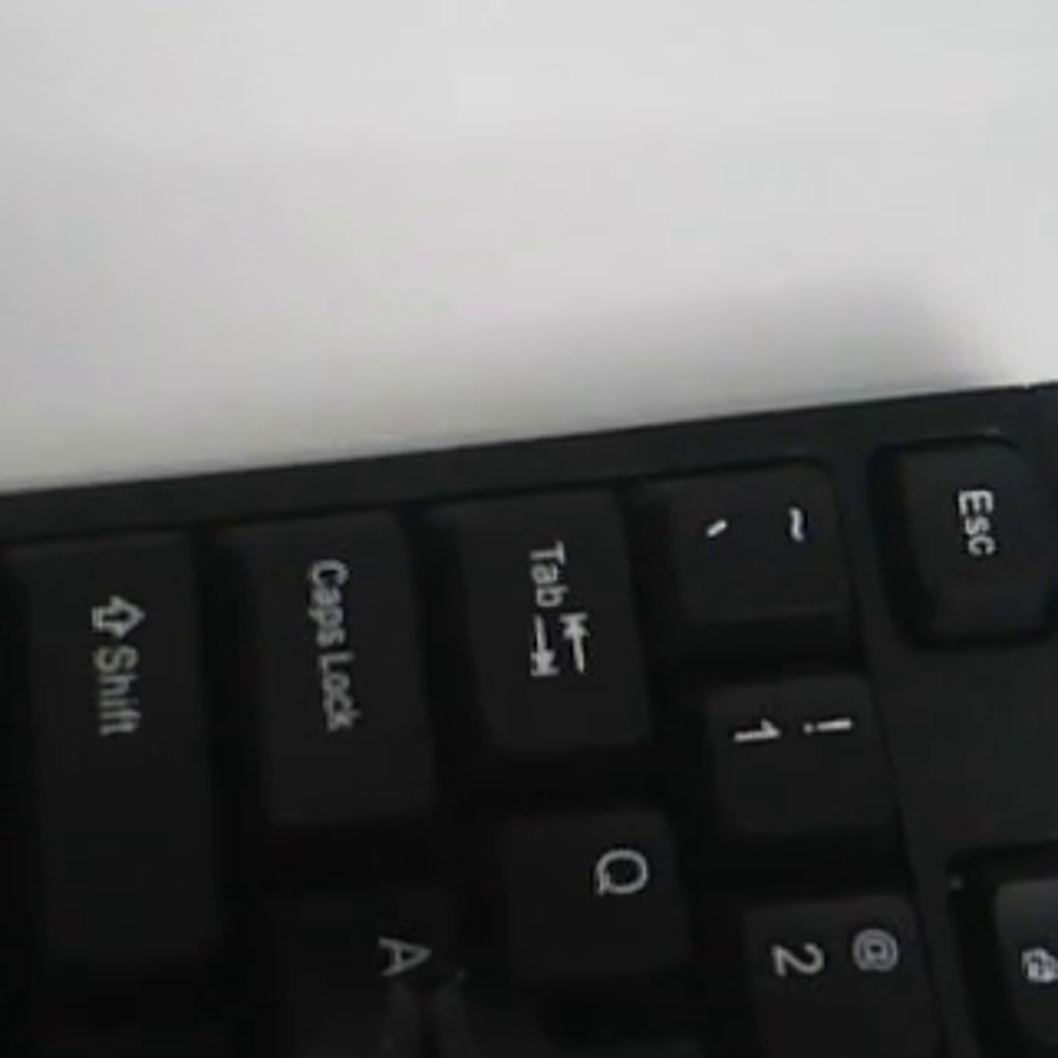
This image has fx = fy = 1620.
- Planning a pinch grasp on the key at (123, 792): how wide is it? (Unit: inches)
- About 0.6 in across.
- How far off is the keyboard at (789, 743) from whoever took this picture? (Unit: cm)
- The keyboard at (789, 743) sits about 13.7 cm away.
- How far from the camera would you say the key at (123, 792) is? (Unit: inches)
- 5.3 in or so.
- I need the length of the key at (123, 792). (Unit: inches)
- Best guess, 1.5 in.
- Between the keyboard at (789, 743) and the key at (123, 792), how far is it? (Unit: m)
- I'd say 0.056 m.
